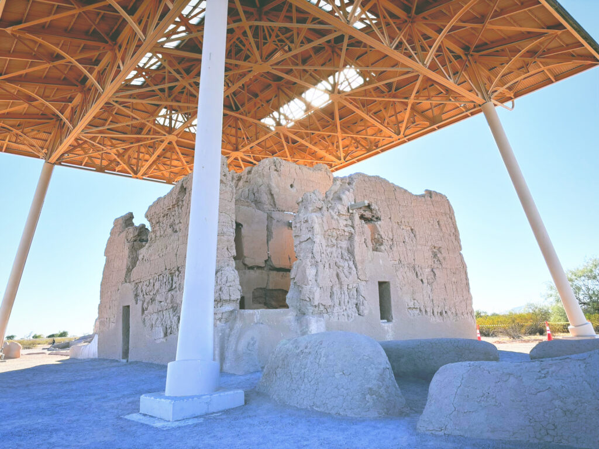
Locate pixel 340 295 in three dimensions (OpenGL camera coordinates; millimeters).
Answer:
(980, -1712, -9766)

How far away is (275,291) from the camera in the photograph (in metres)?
11.8

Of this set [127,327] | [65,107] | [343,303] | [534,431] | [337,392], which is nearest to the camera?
[534,431]

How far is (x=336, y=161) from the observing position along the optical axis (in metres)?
21.2

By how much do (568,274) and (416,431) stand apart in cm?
2428

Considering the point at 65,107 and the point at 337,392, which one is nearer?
the point at 337,392

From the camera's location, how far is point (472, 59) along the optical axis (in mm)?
15164

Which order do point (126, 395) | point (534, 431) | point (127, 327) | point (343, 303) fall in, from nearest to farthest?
1. point (534, 431)
2. point (126, 395)
3. point (343, 303)
4. point (127, 327)

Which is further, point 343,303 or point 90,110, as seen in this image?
point 90,110

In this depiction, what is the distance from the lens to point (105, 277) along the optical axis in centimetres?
1424

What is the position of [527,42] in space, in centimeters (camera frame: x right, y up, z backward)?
(779, 622, -1383)

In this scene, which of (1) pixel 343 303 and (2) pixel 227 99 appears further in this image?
(2) pixel 227 99

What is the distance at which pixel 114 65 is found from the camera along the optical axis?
12828 millimetres

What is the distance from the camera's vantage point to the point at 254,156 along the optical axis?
22.0 meters

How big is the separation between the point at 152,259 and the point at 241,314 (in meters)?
4.02

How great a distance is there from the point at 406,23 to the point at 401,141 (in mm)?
6580

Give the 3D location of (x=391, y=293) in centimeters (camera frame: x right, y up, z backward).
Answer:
(247, -184, -1085)

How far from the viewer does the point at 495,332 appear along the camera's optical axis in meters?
21.1

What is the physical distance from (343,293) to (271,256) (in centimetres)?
270

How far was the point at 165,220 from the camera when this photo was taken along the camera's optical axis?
1139 cm

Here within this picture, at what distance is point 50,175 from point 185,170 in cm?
673

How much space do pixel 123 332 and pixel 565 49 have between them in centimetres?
1723

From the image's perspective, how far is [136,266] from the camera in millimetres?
12273
